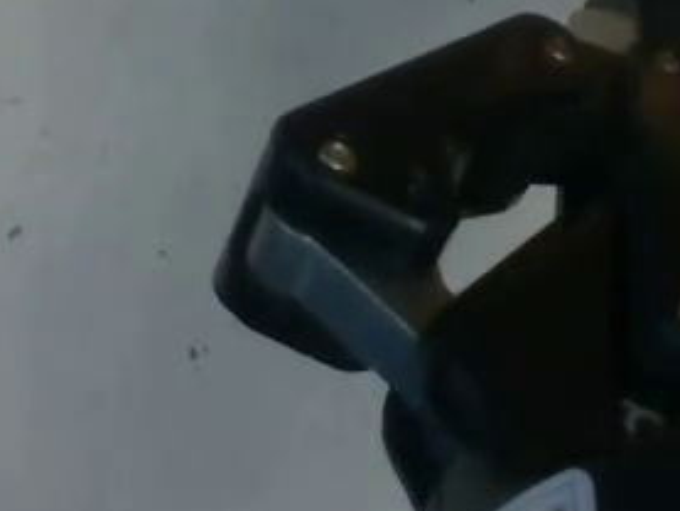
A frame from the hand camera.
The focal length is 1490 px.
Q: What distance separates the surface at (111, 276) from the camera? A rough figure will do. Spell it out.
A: four hundred five millimetres
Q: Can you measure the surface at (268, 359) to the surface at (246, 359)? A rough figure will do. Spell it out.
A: six millimetres
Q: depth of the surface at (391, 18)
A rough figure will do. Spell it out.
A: three hundred eighty-two millimetres
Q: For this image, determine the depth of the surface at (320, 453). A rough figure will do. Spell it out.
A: four hundred thirty-five millimetres
